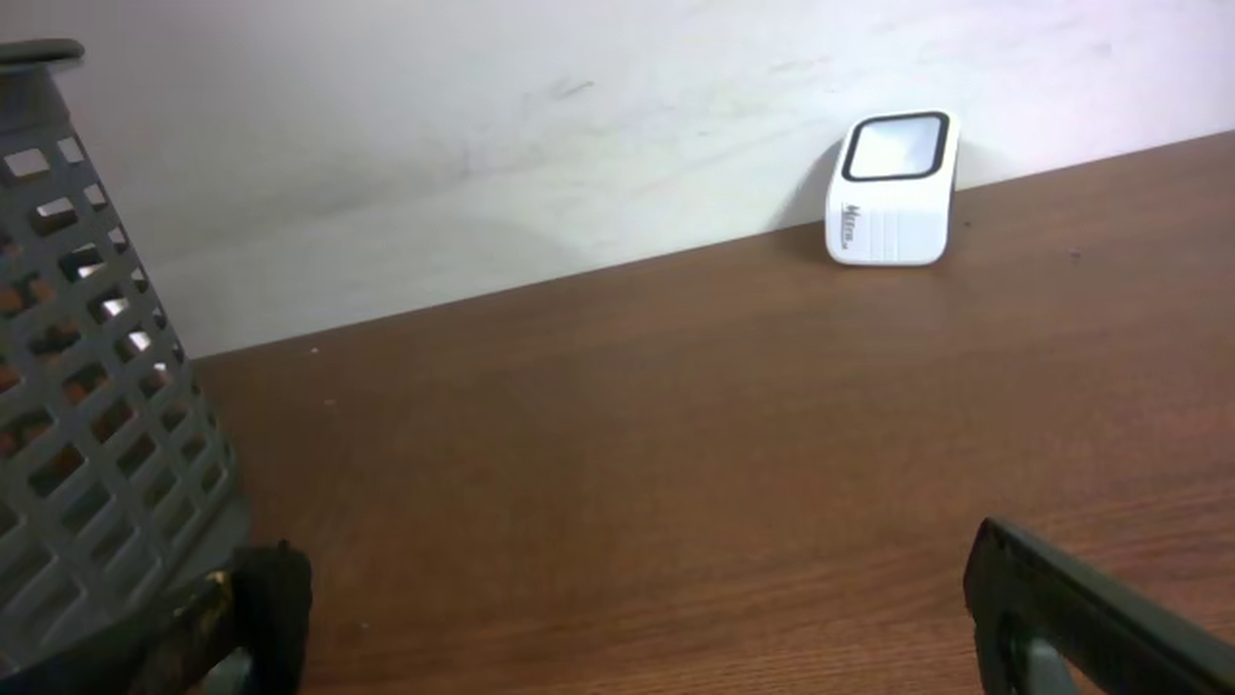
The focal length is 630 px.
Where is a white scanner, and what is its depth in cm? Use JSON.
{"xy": [890, 194], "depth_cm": 47.9}
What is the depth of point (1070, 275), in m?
0.431
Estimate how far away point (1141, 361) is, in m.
0.344
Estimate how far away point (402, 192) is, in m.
0.597
